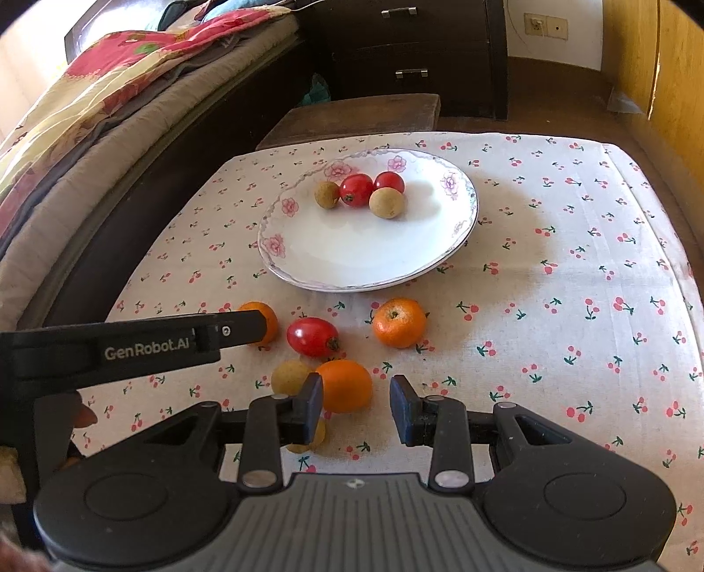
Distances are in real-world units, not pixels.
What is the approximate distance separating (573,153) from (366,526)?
415mm

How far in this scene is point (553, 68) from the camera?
2.729 feet

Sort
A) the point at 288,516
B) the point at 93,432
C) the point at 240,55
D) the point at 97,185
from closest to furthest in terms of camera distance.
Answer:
1. the point at 288,516
2. the point at 93,432
3. the point at 97,185
4. the point at 240,55

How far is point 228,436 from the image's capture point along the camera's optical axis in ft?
0.280

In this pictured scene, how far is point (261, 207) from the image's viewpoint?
1.177 ft

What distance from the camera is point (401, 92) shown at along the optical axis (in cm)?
81.9

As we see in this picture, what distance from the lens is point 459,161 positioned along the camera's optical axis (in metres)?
0.328

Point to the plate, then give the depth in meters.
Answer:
(308, 246), 0.287 meters

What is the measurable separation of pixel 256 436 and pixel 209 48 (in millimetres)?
730

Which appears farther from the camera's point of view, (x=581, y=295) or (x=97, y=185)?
(x=97, y=185)

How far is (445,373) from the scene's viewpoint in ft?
0.657

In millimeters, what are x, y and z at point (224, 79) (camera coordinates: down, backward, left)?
(-440, -489, 251)

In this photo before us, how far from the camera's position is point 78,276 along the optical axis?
29.8cm

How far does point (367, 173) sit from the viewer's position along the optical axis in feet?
1.050

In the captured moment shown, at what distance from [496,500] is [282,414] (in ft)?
0.228

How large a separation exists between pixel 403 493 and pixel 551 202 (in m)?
0.301

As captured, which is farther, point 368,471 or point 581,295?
point 581,295

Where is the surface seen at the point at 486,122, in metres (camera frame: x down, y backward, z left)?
(-0.548, -0.814, -0.397)
